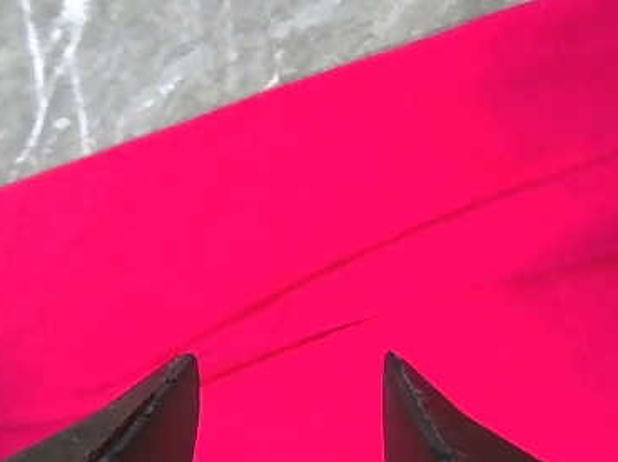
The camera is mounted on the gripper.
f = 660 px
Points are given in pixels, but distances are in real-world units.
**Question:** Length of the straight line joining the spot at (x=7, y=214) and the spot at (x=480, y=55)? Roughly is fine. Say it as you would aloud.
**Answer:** Twenty-three centimetres.

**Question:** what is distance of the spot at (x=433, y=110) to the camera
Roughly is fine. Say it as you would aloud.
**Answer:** Twenty-six centimetres.

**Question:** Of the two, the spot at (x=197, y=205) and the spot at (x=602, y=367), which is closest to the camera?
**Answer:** The spot at (x=602, y=367).

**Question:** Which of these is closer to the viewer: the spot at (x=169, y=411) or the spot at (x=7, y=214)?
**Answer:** The spot at (x=169, y=411).

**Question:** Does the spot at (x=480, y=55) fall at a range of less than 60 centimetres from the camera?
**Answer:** Yes.

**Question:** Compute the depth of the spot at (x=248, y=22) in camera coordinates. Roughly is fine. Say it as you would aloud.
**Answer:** Twenty-eight centimetres.

